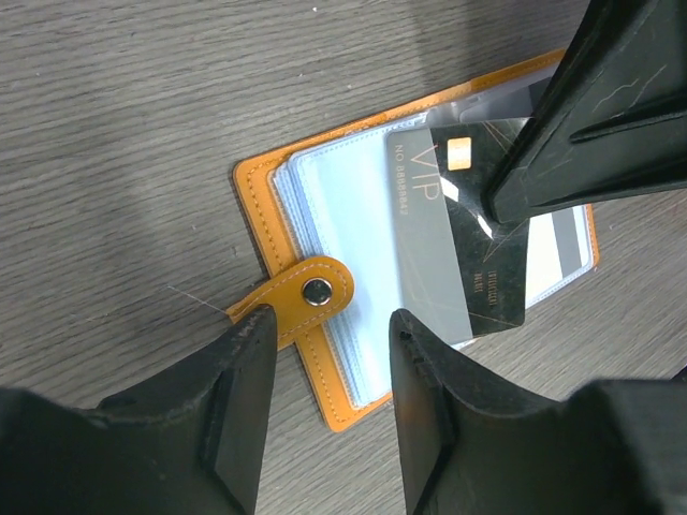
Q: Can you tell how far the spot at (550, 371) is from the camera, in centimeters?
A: about 23.5 centimeters
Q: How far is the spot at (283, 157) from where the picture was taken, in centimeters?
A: about 14.6 centimeters
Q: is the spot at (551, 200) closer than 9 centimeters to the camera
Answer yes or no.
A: no
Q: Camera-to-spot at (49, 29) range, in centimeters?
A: about 11.4 centimeters
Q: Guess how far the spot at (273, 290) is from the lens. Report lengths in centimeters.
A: about 14.6 centimeters
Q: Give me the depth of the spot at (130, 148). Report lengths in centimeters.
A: about 12.7 centimeters
